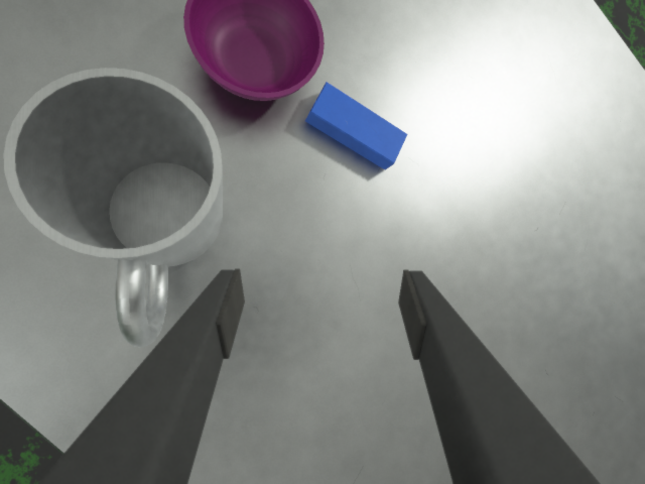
### how far away is the bowl at (256, 44) from the camera in this shot
I need it in cm.
The depth is 23.7 cm.

### how far is the mug at (120, 180) from the spot at (402, 241) in real life
I need it in cm.
Approximately 18.8 cm.

### Depth estimate for the block at (356, 126), please. I need it in cm.
Close to 23.9 cm.

### I'd like the distance from the camera to the mug at (120, 180). I need it in cm.
Looks like 20.6 cm.

